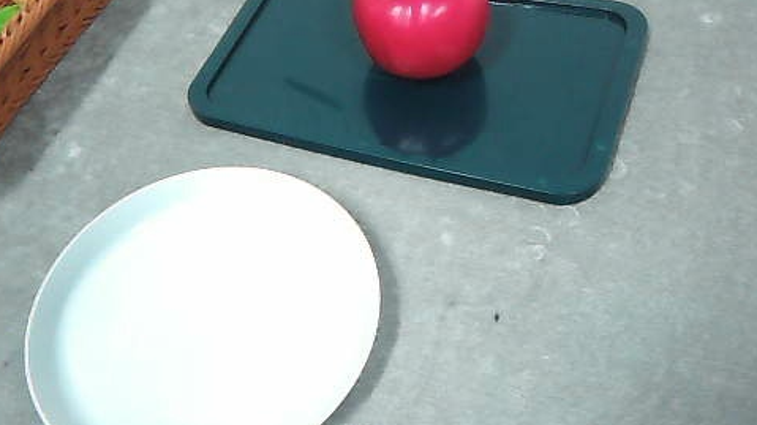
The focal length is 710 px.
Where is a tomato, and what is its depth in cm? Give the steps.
Location: (421, 8)
Edge pixels: (353, 7), (489, 7)
Span in pixels = 489 − 353 = 136 px
True span ≈ 7.8 cm
Depth = focal length × true span ÷ span in pixels = 710 × 7.8 ÷ 136 = 40.7 cm
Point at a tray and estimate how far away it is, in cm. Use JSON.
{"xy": [539, 112], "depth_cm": 42.3}
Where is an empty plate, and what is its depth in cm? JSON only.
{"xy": [204, 319], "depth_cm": 38.1}
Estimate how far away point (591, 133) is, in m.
0.41
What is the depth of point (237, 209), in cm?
41.5
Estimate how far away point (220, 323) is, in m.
0.38
